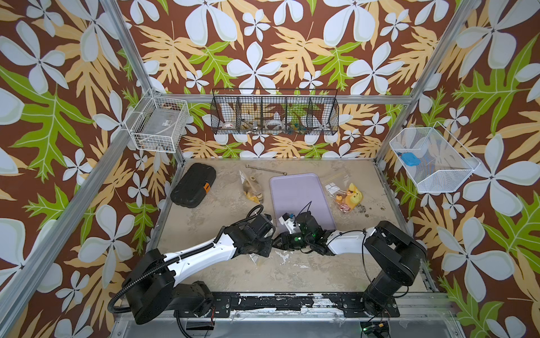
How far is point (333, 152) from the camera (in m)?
1.235
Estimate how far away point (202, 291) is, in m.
0.648
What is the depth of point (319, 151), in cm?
123.2
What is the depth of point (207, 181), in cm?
105.8
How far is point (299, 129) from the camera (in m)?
0.983
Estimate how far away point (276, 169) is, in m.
1.199
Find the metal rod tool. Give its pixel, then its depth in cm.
(247, 166), 120.0 cm
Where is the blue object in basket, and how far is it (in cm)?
(409, 159), 86.7 cm
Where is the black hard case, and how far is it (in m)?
(196, 182), 1.048 m
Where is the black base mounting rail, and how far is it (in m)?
(212, 303), 0.765 m
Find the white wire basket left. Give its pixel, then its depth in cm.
(158, 124), 87.1 cm
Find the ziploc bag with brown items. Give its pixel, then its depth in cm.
(252, 188), 91.9 cm
